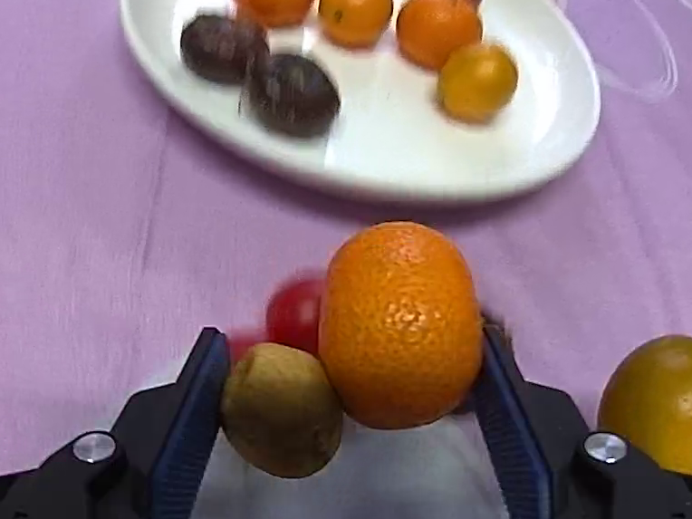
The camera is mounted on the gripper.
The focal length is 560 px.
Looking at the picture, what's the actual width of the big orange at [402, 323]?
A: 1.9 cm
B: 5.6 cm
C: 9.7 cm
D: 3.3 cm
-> D: 3.3 cm
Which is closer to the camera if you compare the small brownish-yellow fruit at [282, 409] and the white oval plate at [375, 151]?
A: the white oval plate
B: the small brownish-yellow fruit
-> B: the small brownish-yellow fruit
